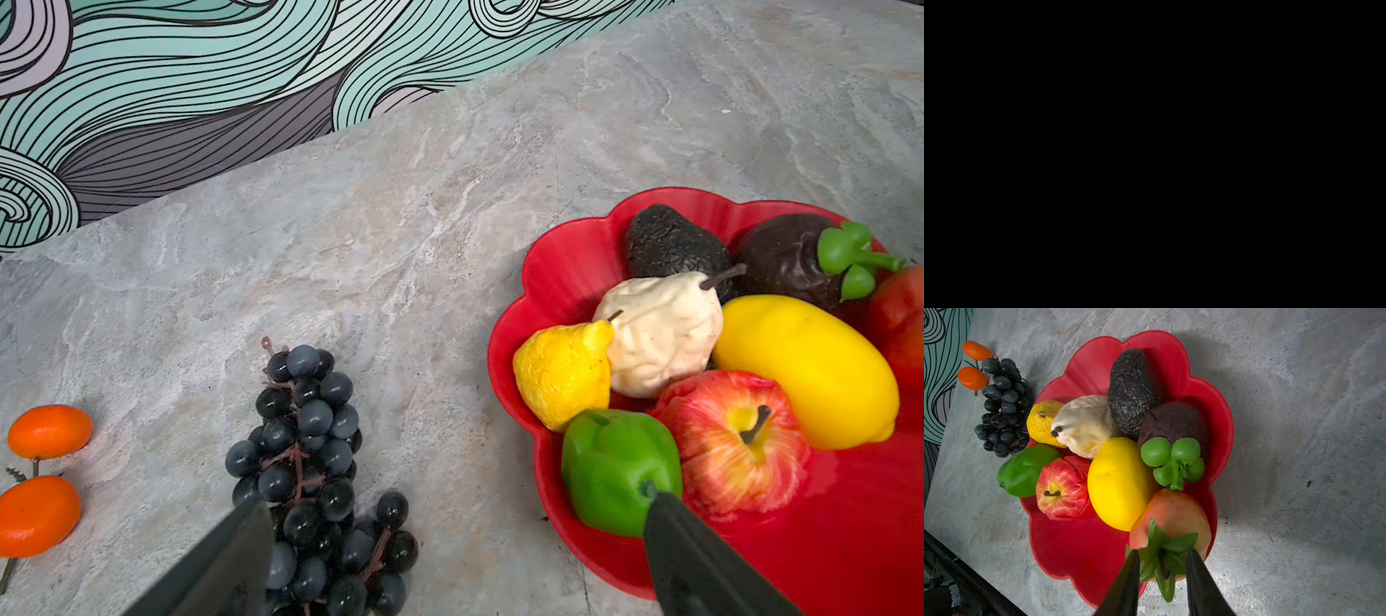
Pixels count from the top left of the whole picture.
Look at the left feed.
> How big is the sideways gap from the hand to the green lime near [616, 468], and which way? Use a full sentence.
The TCP must translate sideways to align with the green lime near [616, 468], by 6.4 centimetres to the right.
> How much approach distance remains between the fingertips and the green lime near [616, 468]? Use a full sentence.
The fingertips would draw level with the green lime near [616, 468] after a forward move of 5.8 centimetres.
